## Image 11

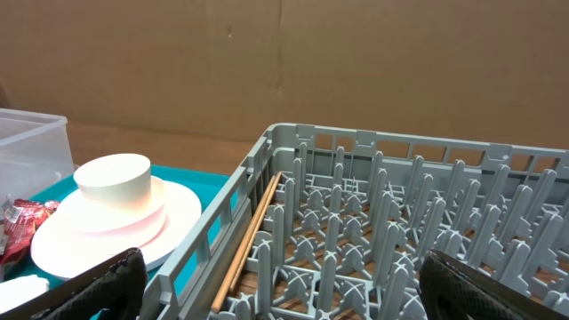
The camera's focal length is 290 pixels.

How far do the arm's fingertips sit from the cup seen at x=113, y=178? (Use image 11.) 283 mm from the fingertips.
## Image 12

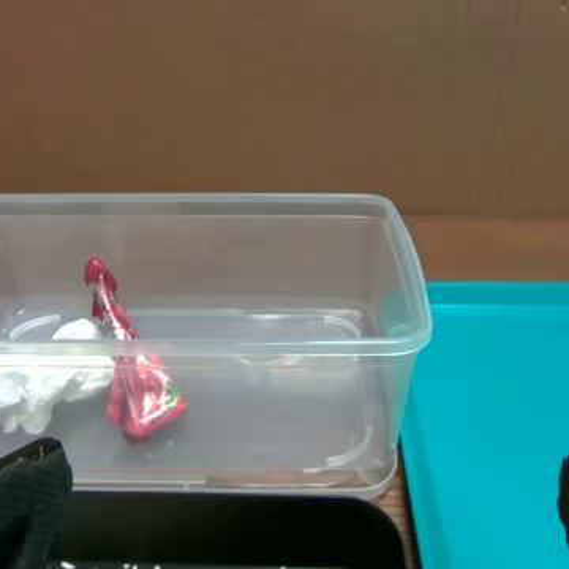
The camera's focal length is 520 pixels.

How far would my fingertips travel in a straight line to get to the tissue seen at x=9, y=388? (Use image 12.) About 254 mm.
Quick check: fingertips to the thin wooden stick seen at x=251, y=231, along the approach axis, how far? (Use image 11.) Roughly 193 mm ahead of the tips.
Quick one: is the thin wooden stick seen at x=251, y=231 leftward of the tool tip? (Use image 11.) Yes.
